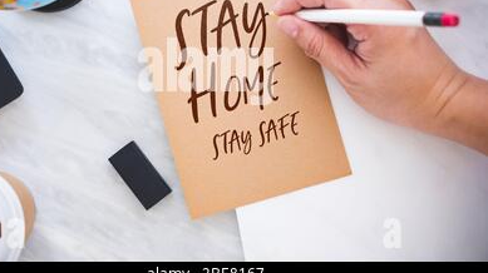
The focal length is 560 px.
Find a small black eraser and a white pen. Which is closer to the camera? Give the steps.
Small black eraser: at (139, 175), depth ≈ 50.6 cm
White pen: at (380, 16), depth ≈ 41.0 cm
Compare the depths: 41.0 < 50.6
Closer to the camera: white pen
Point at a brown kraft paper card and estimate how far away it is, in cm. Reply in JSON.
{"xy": [236, 88], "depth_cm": 51.7}
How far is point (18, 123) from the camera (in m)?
0.52
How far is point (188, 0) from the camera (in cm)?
52.0
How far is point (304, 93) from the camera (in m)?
0.52
